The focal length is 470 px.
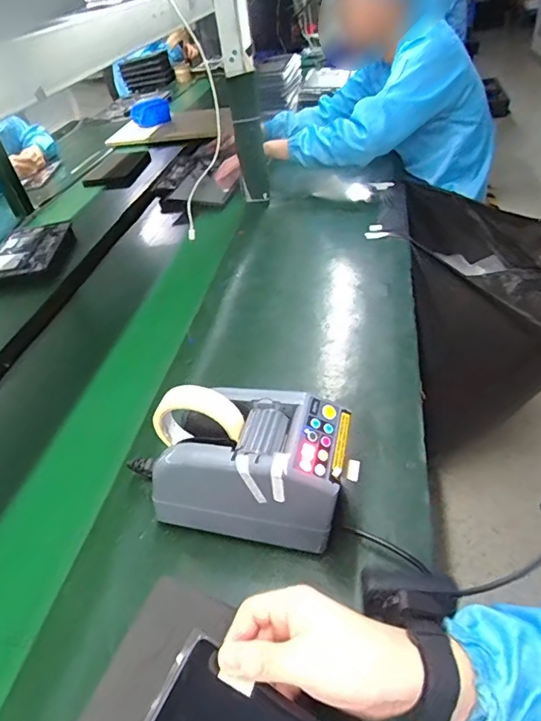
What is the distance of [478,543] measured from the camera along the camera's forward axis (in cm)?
122.2

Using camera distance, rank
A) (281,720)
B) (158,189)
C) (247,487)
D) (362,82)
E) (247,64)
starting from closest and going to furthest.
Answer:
(281,720), (247,487), (247,64), (158,189), (362,82)

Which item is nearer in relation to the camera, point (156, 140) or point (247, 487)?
point (247, 487)

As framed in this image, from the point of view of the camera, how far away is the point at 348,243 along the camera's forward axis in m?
1.01

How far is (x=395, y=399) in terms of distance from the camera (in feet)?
2.18

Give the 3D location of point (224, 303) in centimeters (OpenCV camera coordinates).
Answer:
(-8.7, -10.8, 89.2)

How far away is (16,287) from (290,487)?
0.94m

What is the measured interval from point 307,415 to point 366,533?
15.2 centimetres

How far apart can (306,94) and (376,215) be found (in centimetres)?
83.9

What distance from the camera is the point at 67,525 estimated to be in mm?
549

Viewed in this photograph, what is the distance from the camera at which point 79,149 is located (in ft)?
7.15

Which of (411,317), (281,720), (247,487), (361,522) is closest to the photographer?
(281,720)

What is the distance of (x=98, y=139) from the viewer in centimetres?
218.5

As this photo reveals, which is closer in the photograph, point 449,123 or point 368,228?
point 368,228

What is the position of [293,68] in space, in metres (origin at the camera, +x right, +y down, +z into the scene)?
(0.085, -1.095, 1.760)

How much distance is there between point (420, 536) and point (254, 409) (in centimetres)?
23.5

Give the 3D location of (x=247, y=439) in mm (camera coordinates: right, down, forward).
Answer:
(-23, 80, 471)

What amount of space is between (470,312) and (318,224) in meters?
0.40

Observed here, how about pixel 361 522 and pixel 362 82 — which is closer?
pixel 361 522

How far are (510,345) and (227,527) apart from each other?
864mm

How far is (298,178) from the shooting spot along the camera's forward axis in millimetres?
1253

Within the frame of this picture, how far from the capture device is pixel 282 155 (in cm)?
124.3

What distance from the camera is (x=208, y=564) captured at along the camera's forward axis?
520mm
